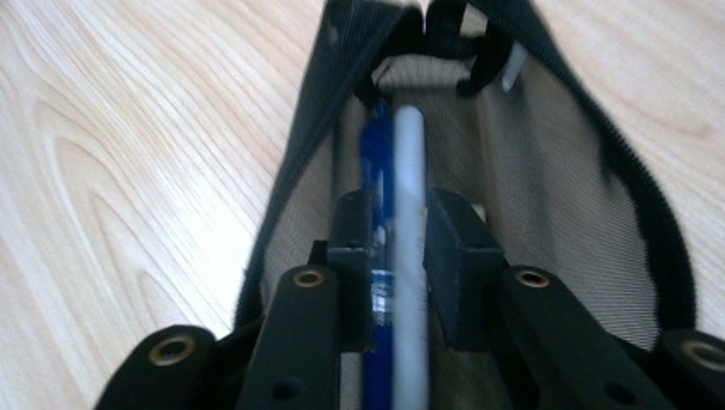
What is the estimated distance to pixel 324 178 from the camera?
0.168 metres

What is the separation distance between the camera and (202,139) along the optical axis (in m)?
0.181

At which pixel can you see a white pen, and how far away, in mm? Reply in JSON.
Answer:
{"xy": [411, 195], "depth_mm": 129}

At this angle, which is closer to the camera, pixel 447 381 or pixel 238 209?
pixel 447 381

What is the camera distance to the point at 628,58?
167 millimetres

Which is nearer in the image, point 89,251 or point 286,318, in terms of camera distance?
point 286,318

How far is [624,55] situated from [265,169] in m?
0.172

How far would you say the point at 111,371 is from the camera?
0.157 metres

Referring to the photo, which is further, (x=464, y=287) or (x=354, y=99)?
(x=354, y=99)

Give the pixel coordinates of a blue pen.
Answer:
[373, 180]

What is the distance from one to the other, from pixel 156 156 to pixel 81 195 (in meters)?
0.041

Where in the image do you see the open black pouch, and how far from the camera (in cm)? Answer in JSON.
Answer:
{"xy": [549, 171], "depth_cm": 15.7}

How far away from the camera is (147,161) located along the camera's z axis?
181mm

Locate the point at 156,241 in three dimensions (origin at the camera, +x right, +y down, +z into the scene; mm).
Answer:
(-94, 17, 170)

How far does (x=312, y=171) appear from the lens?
0.169 m

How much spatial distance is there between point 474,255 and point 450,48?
10.2 centimetres

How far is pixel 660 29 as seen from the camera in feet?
0.552

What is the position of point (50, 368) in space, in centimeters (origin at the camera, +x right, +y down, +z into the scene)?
(-13.5, 7.1, 16.0)

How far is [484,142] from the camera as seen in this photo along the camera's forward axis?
164 millimetres
